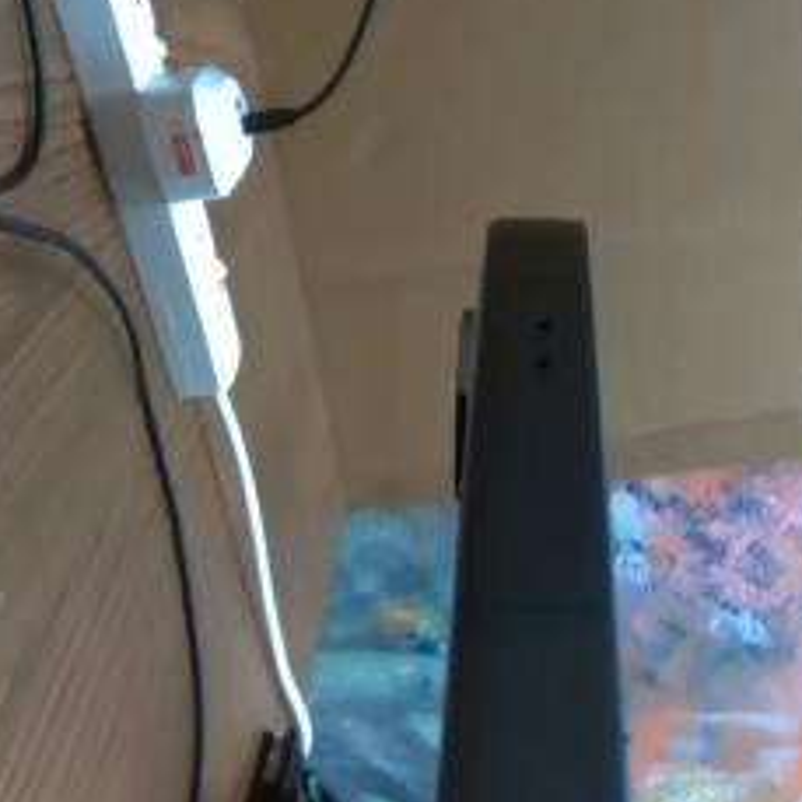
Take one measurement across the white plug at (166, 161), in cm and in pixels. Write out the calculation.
Physical size ≈ 6.4 cm
Edges: (109, 179), (250, 137)
Size in the image = √((250 - 109)² + (179 - 137)²) = 147 px
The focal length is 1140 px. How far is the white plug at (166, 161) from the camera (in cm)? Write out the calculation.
Distance = focal length × physical size / size in the image = 1140 × 6.4 / 147 = 49.6 cm
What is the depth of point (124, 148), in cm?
48.8
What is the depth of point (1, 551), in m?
0.361
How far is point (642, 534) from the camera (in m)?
1.079
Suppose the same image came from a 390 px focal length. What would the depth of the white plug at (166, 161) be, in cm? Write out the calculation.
Distance = focal length × physical size / size in the image = 390 × 6.4 / 147 = 17.0 cm
